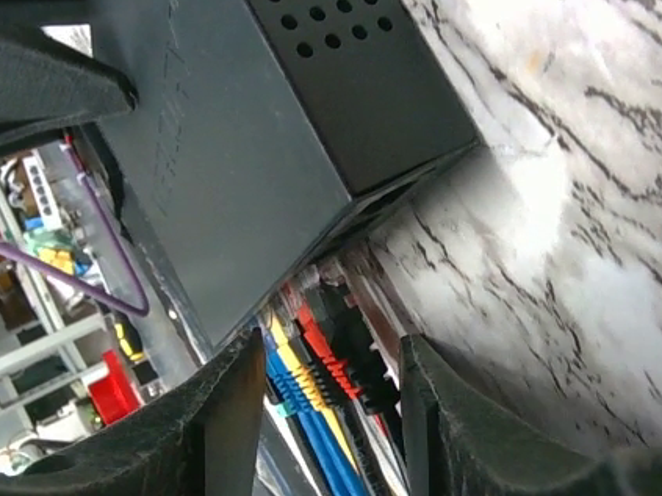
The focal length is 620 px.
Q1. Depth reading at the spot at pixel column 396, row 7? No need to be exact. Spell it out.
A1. four inches

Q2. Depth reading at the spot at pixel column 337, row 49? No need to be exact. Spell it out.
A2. four inches

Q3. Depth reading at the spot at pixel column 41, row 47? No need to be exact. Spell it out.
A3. six inches

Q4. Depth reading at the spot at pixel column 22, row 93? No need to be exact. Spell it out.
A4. seven inches

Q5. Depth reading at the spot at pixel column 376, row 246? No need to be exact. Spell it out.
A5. six inches

